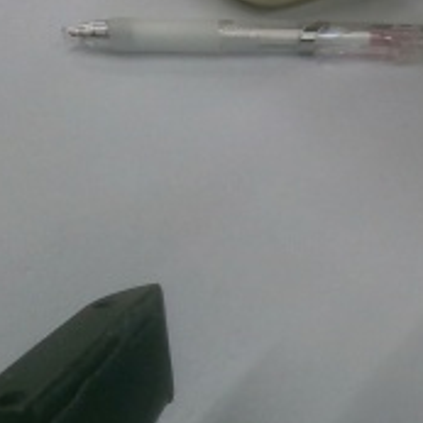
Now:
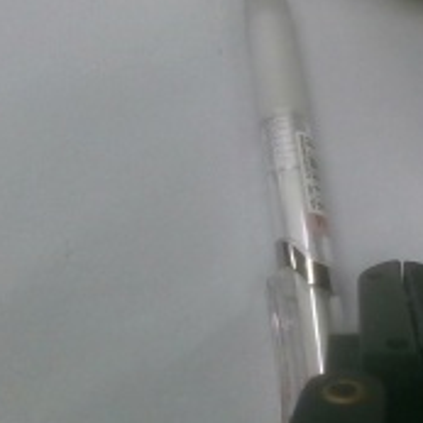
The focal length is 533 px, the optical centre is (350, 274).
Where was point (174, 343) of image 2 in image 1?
[60, 172]
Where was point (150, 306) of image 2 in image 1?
[45, 153]
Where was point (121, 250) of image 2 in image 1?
[28, 125]
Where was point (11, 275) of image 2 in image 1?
out of view
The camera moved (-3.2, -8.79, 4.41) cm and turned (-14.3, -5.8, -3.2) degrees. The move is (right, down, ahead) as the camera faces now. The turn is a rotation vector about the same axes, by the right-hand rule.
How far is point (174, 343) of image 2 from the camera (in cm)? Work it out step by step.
In image 1: (60, 172)
Lens distortion: small
Corrected for the turn = (60, 172) rotated by (14.3, 5.8, 3.2) degrees = (115, 17)
Shift in y = 17 - 343 = -326 px
Pixels from centre = 17 - 274 = -257 px
Depth = (focal length * move down - pixels from centre * move ahead) / shift = (533 * (-8.79) - (-257) * 4.41) / (-326) = (-4685.07 - (-1133.37)) / (-326) = -3551.7 / (-326) = 10.9 cm
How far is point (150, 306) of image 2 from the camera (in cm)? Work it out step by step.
In image 1: (45, 153)
Lens distortion: small
Corrected for the turn = (45, 153) rotated by (14.3, 5.8, 3.2) degrees = (99, -5)
Shift in y = -5 - 306 = -311 px
Pixels from centre = -5 - 274 = -279 px
Depth = (focal length * move down - pixels from centre * move ahead) / shift = (533 * (-8.79) - (-279) * 4.41) / (-311) = (-4685.07 - (-1230.39)) / (-311) = -3454.68 / (-311) = 11.1 cm
